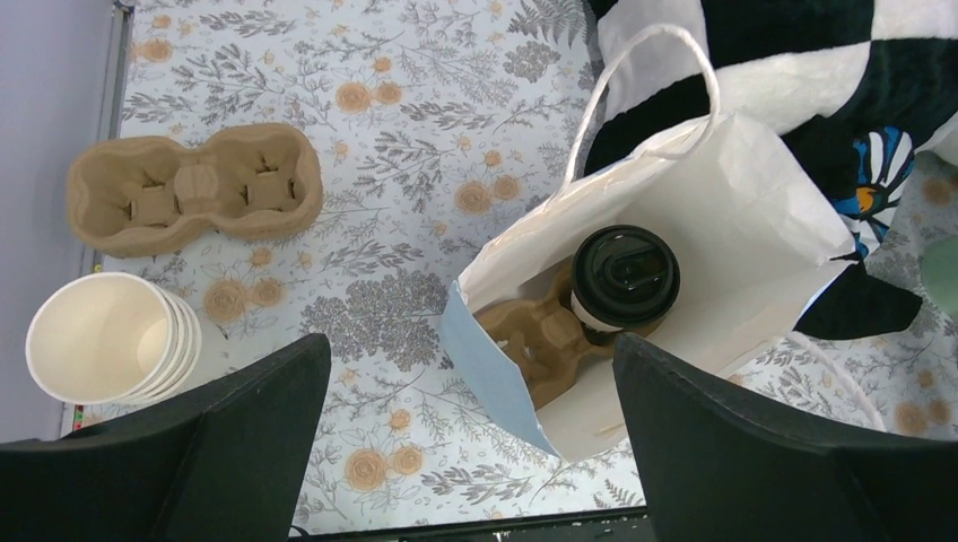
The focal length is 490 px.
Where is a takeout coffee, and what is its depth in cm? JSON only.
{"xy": [624, 262], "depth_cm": 39.7}
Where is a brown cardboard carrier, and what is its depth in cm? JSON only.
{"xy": [154, 191], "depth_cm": 47.2}
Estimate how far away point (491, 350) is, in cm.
25.3
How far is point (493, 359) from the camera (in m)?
0.268
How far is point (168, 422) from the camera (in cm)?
7.8
